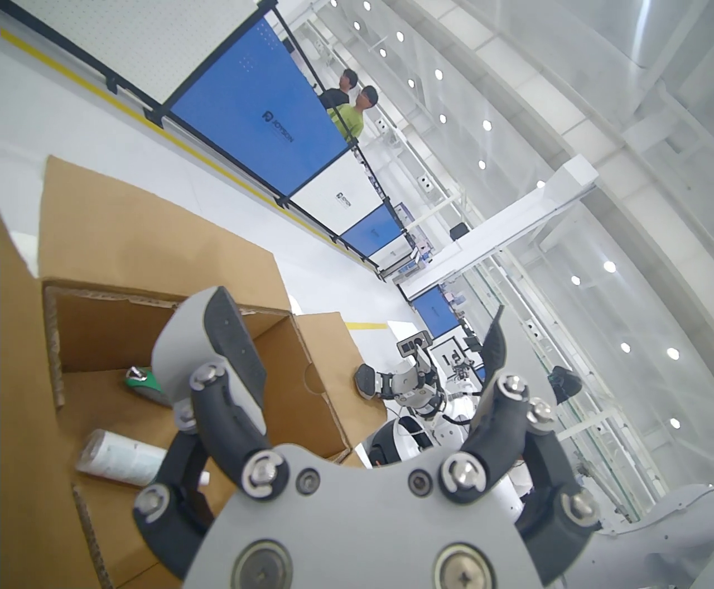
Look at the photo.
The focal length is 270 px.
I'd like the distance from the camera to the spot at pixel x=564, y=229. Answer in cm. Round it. 560 centimeters, roughly.
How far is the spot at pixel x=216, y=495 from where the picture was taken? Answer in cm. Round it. The depth is 33 centimeters.
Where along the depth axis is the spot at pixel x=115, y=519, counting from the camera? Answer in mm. About 236 millimeters.
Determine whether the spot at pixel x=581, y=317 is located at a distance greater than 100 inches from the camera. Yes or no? yes
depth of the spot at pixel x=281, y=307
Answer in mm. Somewhere near 422 millimeters.
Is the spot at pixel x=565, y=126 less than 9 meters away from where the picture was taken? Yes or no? yes
